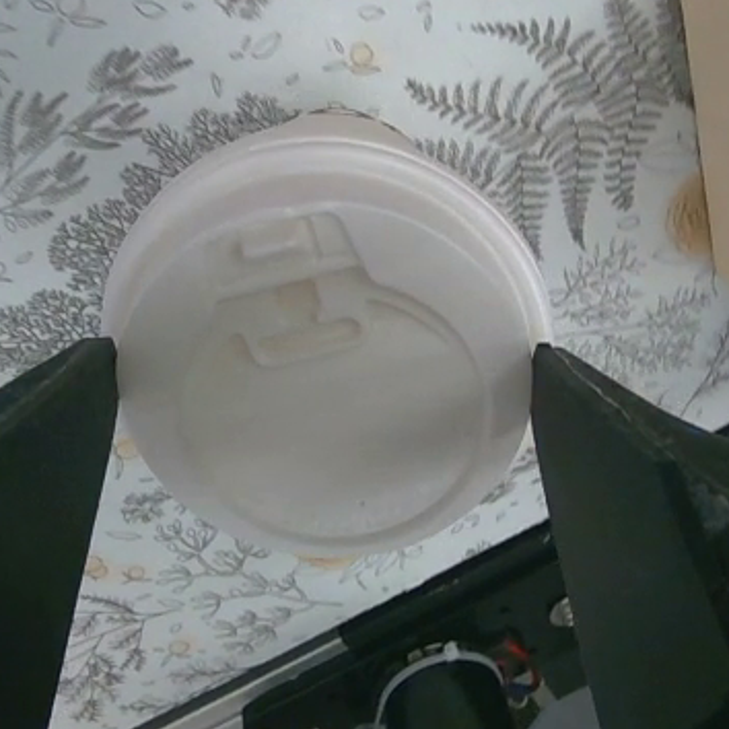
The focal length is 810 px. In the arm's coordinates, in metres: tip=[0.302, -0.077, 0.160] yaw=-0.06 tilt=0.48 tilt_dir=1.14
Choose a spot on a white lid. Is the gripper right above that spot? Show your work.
White lid: at (328, 318)
Going straight down, the gripper lands at: (324, 362)
Error right in the picture ≈ 0.000 m
Error up in the picture ≈ 0.009 m
Picture right, in the arm's axes = (cos(yaw), sin(yaw)) = (cos(-0.06), sin(-0.06)) = (0.998, -0.060)
Picture up, in the arm's axes = (-sin(yaw), cos(yaw)) = (0.060, 0.998)
Move = error right · picture right + error up · picture up = 0.000 · (0.998, -0.060) + 0.009 · (0.060, 0.998) = (0.001, 0.009) m
New position = tip + move = (0.302, -0.077) + (0.001, 0.009) = (0.303, -0.068) m
Length of the move = √(0.001² + 0.009²) = 0.009 m
Lined up (within 0.02 m)? 0.009 < 0.02, so yes
